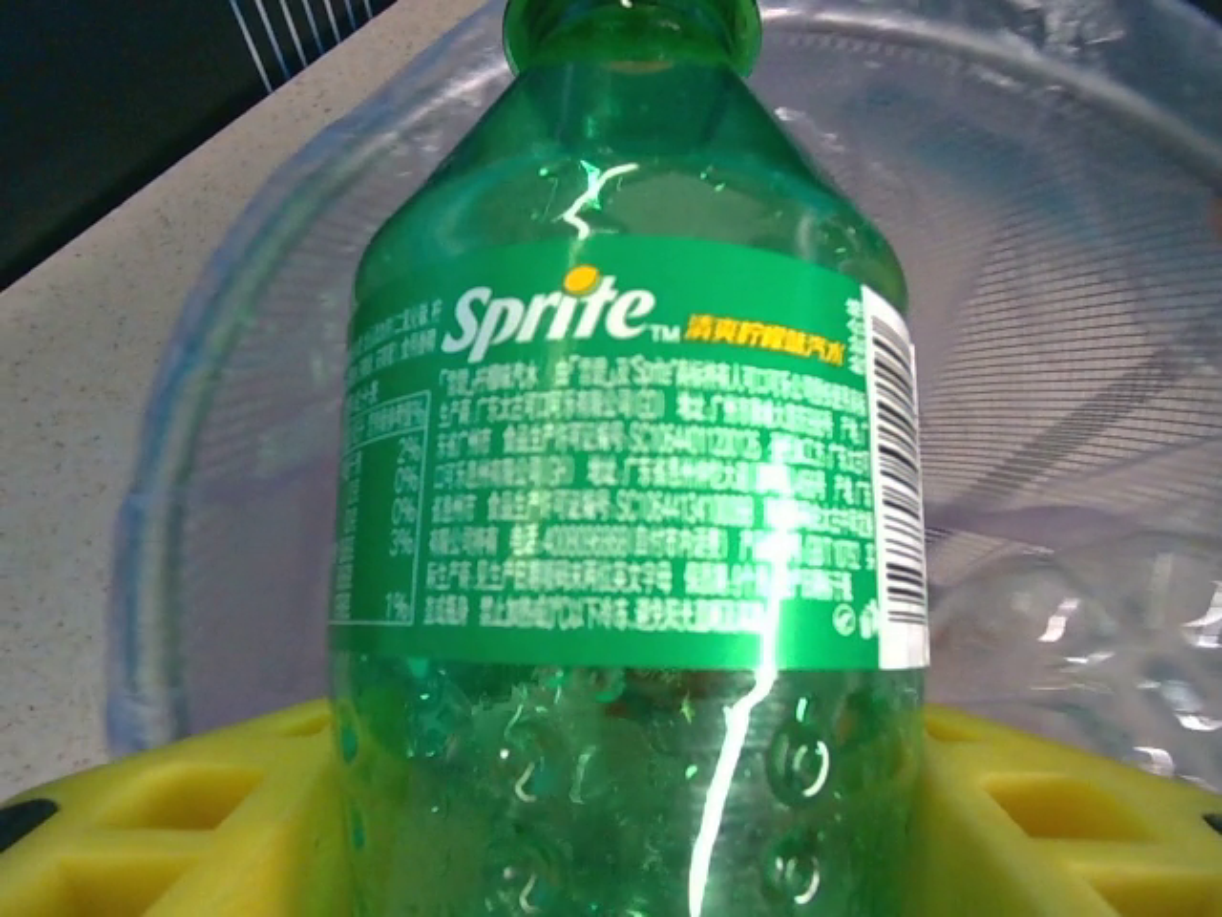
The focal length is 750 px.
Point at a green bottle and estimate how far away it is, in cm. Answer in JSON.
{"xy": [631, 648], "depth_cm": 5.9}
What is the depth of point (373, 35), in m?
0.579
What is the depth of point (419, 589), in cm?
6.4
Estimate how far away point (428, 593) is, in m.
0.063
